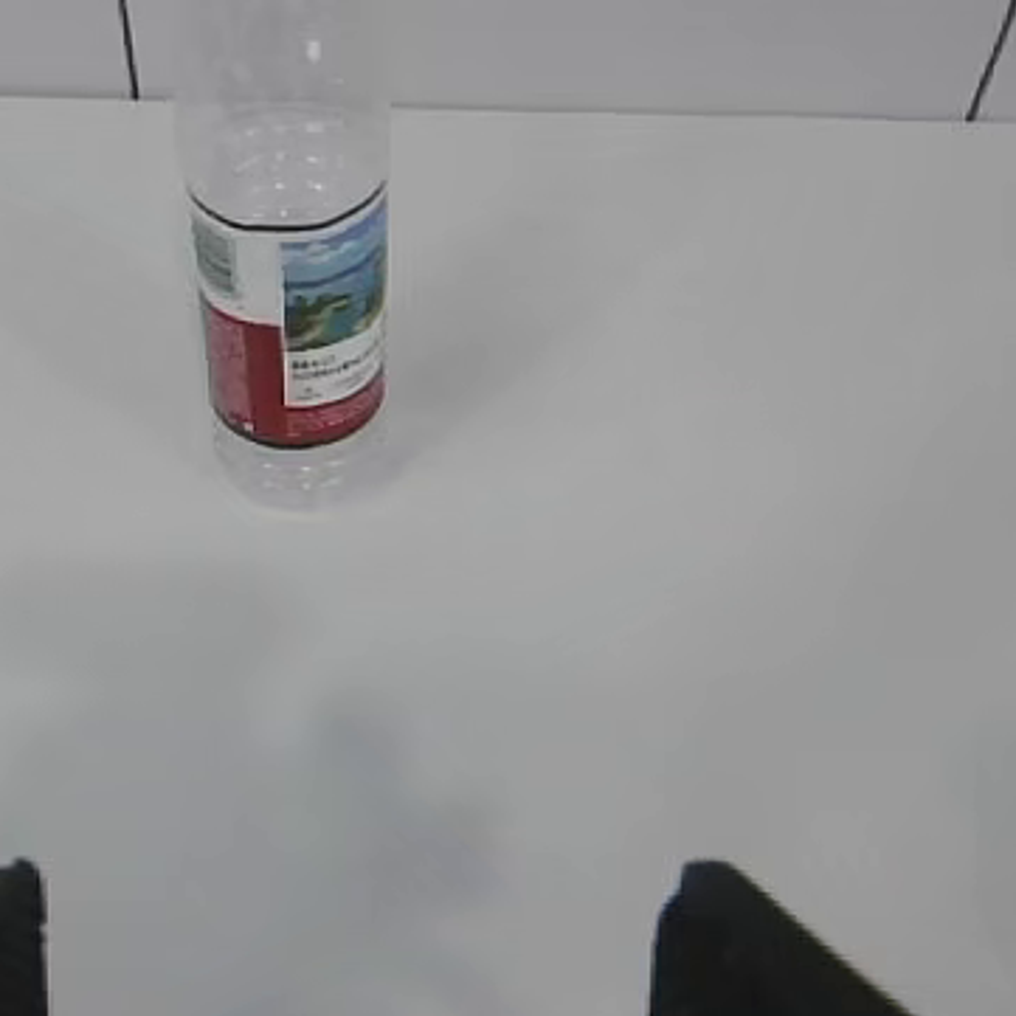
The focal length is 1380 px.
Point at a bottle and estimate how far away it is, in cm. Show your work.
Position in the image: (285, 257)
Endpoints: (189, 225), (386, 225)
Apparent size = 386 - 189 = 197 px
True size ≈ 5.9 cm
Distance = focal length × true size / apparent size = 1380 × 5.9 / 197 = 41.3 cm
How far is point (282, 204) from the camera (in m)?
0.40
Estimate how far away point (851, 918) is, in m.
0.40
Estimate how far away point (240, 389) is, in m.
0.46
